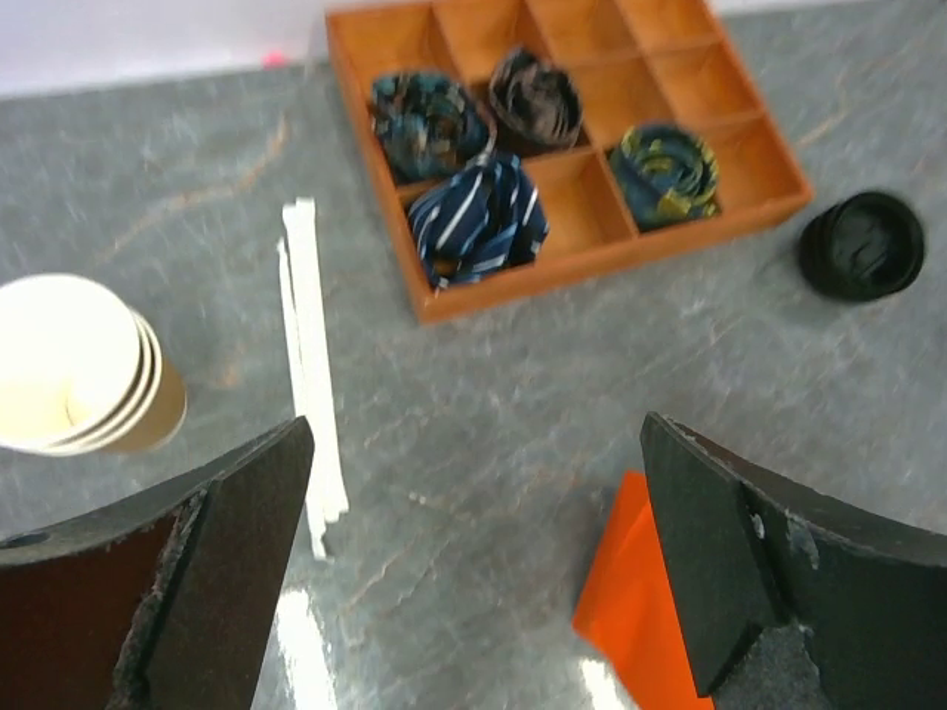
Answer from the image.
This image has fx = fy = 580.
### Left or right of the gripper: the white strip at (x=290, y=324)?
left

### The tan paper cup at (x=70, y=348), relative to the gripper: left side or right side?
left

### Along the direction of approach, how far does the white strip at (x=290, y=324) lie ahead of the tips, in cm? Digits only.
21

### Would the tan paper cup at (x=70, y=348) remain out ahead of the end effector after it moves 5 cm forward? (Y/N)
Y

